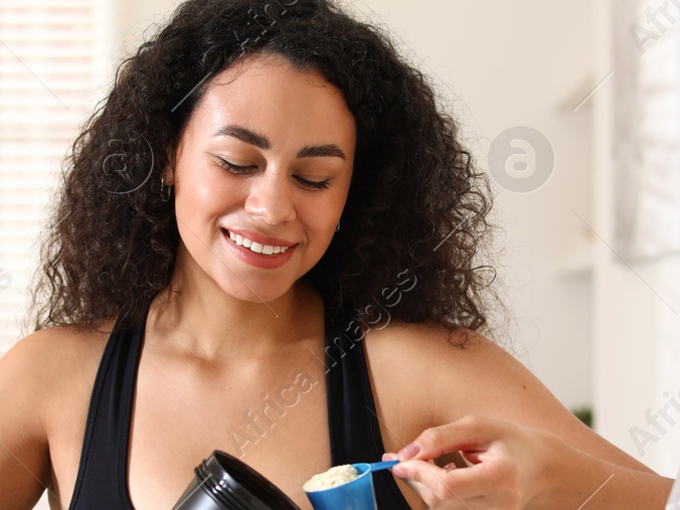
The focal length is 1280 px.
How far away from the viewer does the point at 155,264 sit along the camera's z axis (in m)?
1.41

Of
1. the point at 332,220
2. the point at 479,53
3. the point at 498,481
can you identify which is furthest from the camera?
the point at 479,53

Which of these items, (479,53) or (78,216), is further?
(479,53)

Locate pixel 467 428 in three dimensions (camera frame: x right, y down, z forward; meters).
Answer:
(0.09, 0.12, 0.90)

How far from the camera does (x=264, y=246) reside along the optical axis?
4.05 ft

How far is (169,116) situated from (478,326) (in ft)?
1.34

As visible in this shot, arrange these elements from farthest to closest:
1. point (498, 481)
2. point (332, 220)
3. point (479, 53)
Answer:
point (479, 53)
point (332, 220)
point (498, 481)

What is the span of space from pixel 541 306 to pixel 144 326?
2266 millimetres

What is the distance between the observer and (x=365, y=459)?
1.28m

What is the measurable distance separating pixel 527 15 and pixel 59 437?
8.27ft

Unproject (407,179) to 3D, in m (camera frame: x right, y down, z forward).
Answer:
(0.07, -0.08, 1.43)

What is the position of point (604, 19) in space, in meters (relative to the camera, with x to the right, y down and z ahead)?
(0.64, -0.57, 3.18)

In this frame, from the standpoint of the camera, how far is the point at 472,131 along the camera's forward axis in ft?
11.3

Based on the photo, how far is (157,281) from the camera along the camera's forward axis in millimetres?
1407

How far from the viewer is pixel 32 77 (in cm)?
367

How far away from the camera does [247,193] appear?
4.01 feet

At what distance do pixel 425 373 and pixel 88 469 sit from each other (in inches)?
14.2

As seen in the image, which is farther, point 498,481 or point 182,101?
point 182,101

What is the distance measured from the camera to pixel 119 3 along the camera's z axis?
3672 millimetres

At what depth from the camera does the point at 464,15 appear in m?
3.54

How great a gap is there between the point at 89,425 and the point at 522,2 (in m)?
2.53

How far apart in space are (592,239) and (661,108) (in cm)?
71

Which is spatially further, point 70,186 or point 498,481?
point 70,186
